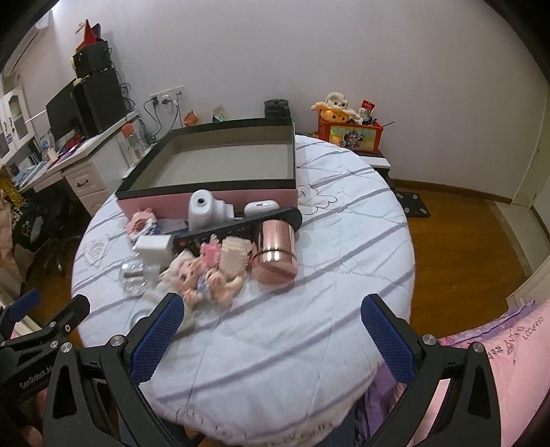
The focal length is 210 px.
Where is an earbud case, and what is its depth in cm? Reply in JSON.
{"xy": [261, 207], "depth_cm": 24.3}
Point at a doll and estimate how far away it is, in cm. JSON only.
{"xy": [196, 273], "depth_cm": 19.7}
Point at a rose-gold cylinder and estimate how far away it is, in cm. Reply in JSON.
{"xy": [275, 254], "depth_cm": 20.1}
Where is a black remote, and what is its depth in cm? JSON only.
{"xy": [237, 229], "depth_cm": 22.9}
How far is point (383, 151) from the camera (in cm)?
123.0
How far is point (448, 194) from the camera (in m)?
1.395
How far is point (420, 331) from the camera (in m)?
0.758
